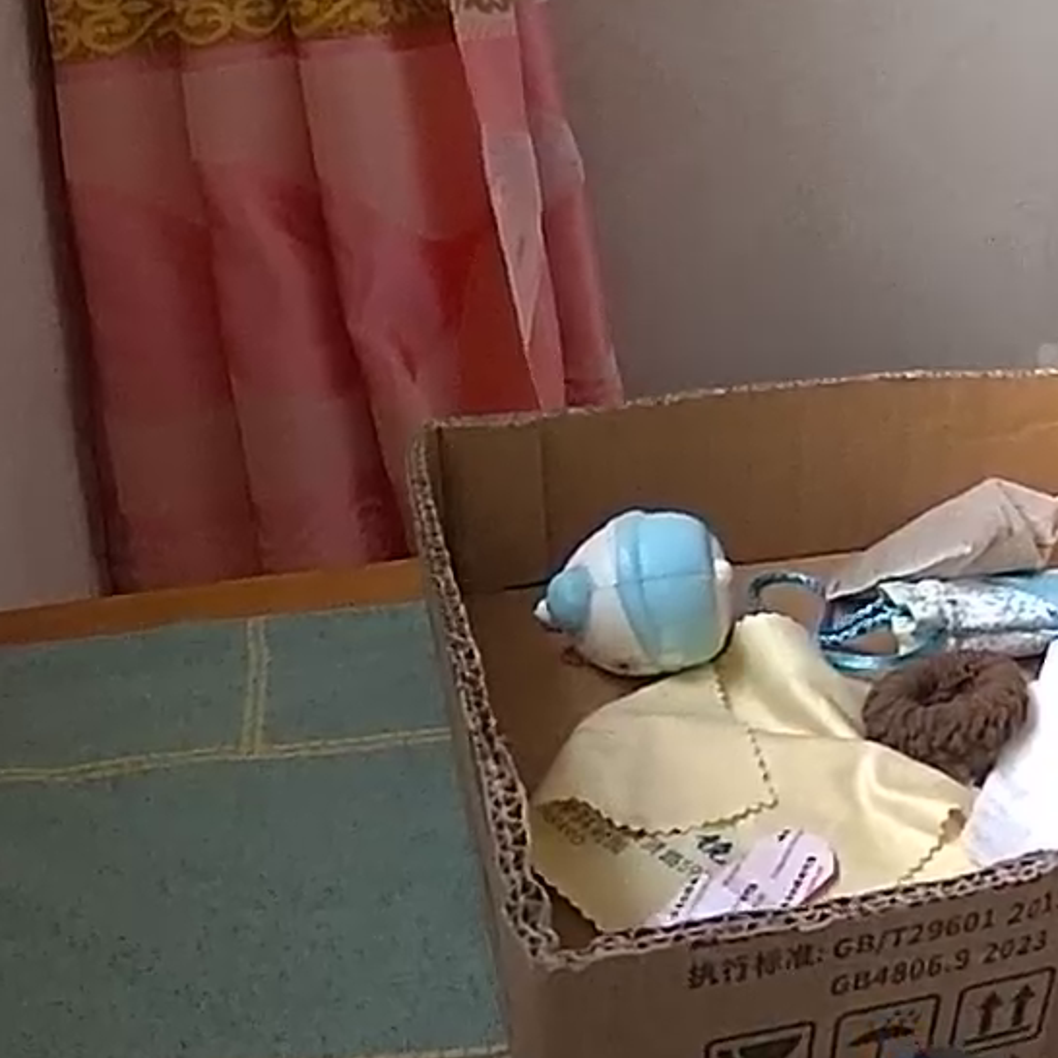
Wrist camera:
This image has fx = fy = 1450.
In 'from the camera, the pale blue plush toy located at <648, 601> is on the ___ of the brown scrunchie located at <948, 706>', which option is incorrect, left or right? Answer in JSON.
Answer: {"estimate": "right"}
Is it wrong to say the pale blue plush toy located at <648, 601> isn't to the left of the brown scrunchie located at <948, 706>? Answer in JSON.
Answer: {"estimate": "yes"}
